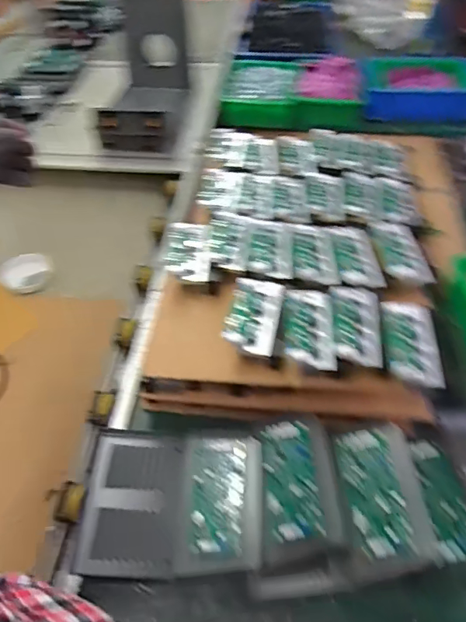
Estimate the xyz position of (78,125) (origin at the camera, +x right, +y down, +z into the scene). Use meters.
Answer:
(-0.393, -0.470, 1.207)

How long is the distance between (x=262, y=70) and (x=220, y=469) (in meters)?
1.09

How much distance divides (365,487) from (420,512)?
0.248 ft

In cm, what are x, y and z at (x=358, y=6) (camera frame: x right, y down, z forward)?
(40.9, -99.1, 155.0)

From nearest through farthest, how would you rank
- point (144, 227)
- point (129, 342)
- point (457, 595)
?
1. point (457, 595)
2. point (129, 342)
3. point (144, 227)

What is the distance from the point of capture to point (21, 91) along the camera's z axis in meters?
1.20

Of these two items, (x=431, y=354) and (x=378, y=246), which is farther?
(x=378, y=246)

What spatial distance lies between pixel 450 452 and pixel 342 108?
91.5cm

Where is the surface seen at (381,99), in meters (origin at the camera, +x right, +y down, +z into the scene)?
(0.382, -0.541, 1.221)

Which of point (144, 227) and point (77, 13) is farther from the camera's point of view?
point (77, 13)

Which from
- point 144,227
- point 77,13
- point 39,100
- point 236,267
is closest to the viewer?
point 236,267

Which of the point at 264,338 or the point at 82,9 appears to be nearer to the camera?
the point at 264,338

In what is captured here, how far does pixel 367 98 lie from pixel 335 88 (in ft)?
0.28

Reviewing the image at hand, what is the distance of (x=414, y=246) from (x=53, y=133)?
95.0 cm

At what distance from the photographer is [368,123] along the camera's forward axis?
1245mm

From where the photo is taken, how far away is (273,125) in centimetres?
122.7

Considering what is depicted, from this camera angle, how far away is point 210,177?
2.882ft

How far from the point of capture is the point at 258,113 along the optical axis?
47.65 inches

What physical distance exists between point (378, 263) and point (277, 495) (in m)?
0.36

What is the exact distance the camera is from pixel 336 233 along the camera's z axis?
2.440 feet

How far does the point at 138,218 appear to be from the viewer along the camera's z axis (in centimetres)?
109.7

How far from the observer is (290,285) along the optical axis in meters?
0.68

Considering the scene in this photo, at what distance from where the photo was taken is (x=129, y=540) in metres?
0.58
